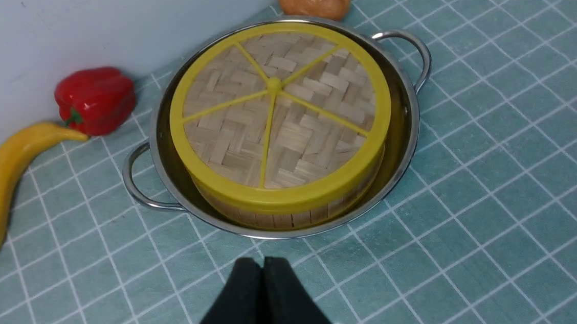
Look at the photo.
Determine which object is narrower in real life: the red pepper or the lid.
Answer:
The red pepper
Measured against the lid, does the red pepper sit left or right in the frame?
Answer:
Left
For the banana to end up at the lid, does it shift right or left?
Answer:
Right
